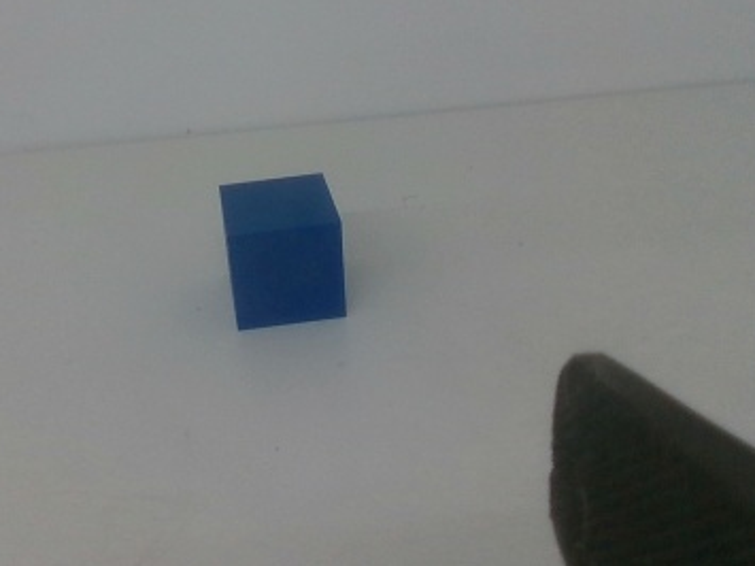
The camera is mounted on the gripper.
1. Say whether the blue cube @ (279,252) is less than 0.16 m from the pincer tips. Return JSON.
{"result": false}
